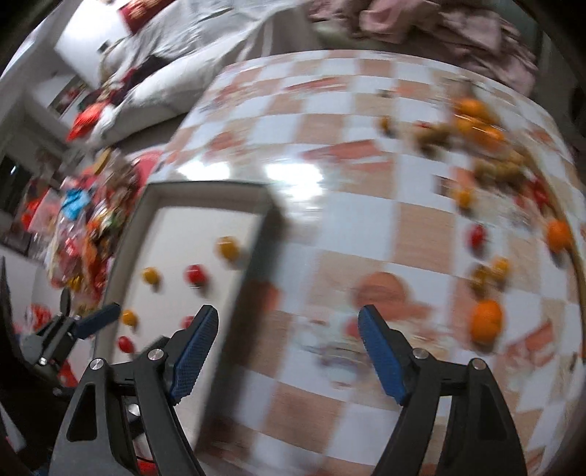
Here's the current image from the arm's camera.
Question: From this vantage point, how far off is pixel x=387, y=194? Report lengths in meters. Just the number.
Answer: 0.203

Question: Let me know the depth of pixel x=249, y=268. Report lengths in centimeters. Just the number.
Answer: 19.7

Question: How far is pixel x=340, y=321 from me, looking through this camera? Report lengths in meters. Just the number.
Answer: 0.180

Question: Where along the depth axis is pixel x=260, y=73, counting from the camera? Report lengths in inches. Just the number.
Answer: 14.0

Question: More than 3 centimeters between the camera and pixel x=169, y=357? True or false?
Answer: true

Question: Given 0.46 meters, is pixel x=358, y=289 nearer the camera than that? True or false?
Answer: true

